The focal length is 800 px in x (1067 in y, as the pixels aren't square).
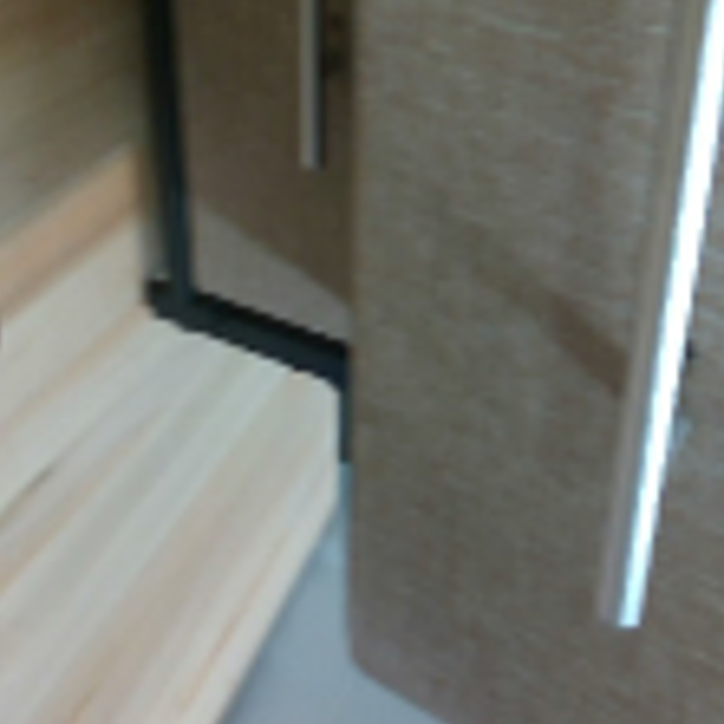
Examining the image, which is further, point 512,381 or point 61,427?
point 61,427

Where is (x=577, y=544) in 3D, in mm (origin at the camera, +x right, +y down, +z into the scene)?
(71, 45, 266)

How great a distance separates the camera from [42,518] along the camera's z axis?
477 mm

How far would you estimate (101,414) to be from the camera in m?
0.512

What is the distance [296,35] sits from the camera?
0.455 meters

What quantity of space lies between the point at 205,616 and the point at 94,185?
1.001ft

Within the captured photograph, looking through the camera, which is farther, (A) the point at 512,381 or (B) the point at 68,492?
(B) the point at 68,492

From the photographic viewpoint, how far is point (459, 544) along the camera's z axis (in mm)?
290

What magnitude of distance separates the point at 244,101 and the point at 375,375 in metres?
0.242

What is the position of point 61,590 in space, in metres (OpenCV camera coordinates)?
(-0.184, 0.105, 0.501)

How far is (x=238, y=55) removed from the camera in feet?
1.556

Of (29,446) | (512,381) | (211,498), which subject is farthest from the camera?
(211,498)

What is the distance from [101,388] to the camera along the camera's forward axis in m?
0.509

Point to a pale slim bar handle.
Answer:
[662, 316]

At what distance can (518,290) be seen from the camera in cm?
24.8

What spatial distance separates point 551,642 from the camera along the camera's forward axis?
0.931 ft

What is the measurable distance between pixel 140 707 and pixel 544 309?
46.3 centimetres

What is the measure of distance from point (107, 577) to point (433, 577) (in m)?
0.314
